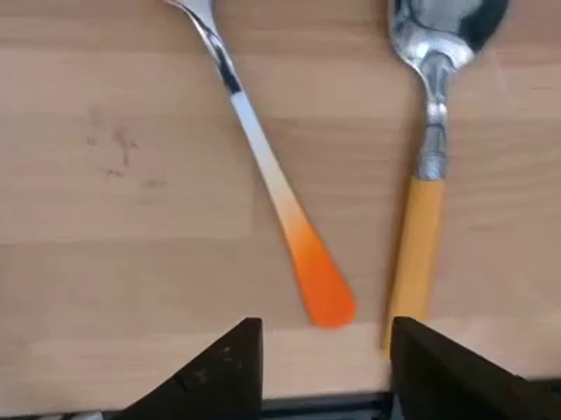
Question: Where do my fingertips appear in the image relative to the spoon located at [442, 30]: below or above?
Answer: Below

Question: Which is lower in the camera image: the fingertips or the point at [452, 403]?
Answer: The point at [452, 403]

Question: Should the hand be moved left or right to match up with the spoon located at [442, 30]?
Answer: Right

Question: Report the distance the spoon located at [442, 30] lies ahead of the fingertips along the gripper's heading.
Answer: 0.087 m

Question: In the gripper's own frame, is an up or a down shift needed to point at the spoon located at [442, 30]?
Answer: Up

